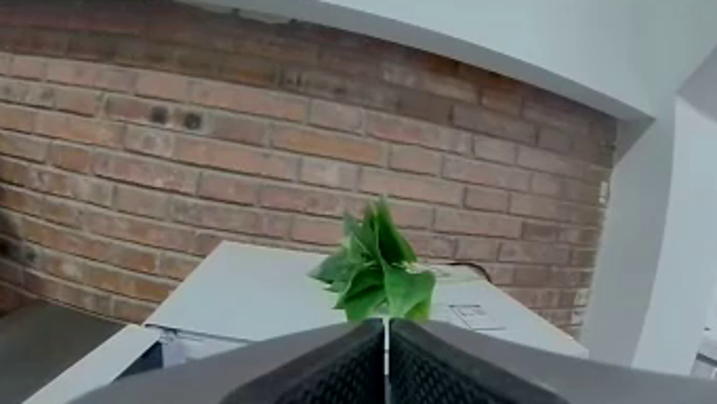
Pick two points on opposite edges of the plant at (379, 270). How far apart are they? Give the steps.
Real span: about 9.5 cm
Endpoints: (338, 298), (411, 250)
Apparent span = sqrt((411 - 338)^2 + (298 - 250)^2) = 87 px
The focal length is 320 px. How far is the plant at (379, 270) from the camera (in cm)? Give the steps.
Depth = focal length * real span / apparent span = 320 * 9.5 / 87 = 34.9 cm
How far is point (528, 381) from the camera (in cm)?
6.4
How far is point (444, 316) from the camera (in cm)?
33.8
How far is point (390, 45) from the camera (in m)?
0.63
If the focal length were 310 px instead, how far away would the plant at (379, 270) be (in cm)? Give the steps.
Depth = focal length * real span / apparent span = 310 * 9.5 / 87 = 33.9 cm
